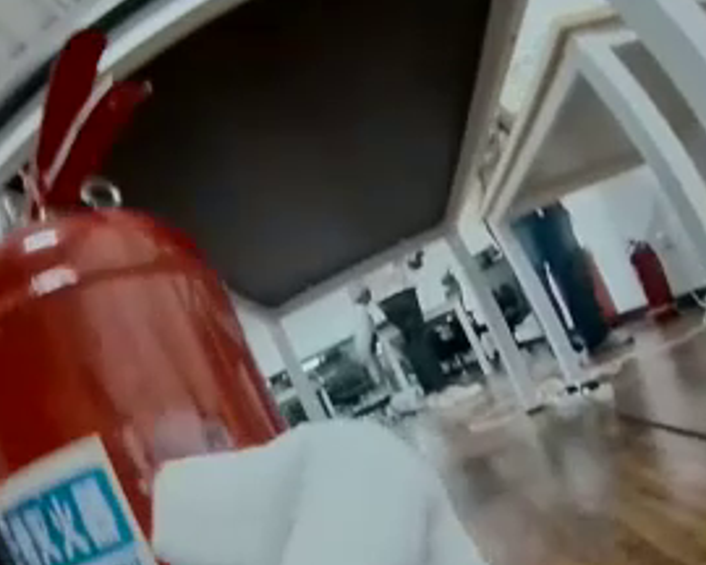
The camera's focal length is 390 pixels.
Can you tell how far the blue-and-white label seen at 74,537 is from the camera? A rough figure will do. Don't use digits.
three inches
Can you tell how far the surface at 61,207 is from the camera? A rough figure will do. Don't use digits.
seven inches
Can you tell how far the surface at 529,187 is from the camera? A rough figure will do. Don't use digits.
fifty-nine inches
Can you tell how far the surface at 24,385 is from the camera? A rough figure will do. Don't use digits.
four inches
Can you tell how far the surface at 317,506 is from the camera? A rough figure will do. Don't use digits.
four inches
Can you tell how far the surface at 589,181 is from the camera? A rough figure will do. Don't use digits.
sixty-three inches
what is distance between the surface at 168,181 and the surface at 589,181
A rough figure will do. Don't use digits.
sixty-four inches
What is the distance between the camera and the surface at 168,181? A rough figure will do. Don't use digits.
twenty-five inches
